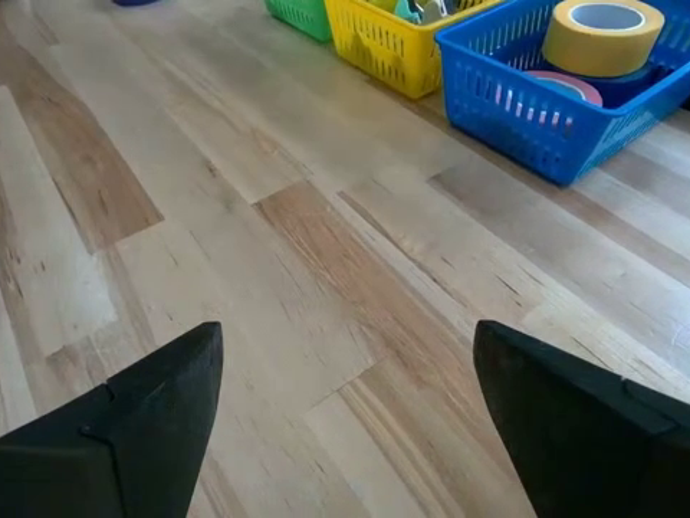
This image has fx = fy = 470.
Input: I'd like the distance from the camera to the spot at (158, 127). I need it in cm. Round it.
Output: 31 centimetres
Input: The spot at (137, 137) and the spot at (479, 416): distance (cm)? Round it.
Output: 27 centimetres
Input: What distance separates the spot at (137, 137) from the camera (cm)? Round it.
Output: 31 centimetres
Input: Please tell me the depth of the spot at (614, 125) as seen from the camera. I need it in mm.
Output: 229 millimetres
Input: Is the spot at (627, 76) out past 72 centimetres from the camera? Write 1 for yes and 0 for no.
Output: 0
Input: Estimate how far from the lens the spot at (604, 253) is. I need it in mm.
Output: 236 millimetres
